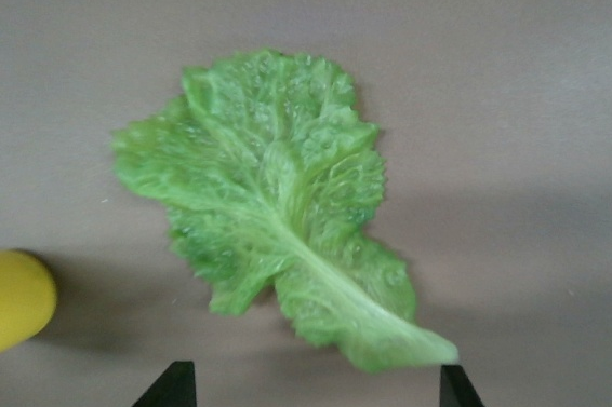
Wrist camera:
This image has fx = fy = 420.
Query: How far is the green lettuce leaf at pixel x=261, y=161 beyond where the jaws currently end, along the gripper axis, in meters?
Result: That'd be 0.04 meters.
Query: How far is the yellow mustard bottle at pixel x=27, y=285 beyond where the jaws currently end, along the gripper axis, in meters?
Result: That'd be 0.04 meters.
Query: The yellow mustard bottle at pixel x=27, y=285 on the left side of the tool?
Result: Yes
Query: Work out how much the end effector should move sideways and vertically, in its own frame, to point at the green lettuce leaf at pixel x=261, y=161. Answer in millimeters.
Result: Move 29 millimeters left and 84 millimeters up.
